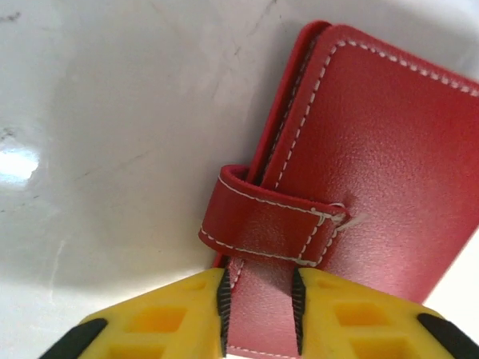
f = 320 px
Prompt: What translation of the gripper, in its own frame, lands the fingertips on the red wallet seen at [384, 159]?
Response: 3.2 cm right, 3.8 cm up, 0.5 cm forward

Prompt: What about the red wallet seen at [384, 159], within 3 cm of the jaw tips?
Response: No

